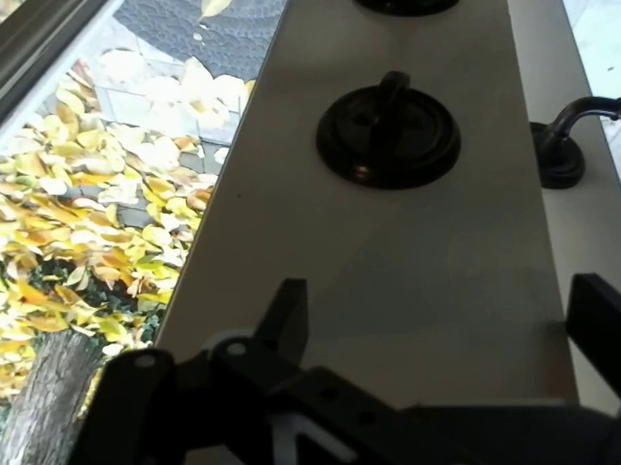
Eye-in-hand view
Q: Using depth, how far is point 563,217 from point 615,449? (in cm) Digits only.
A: 31.8
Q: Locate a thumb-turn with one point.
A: 392,97
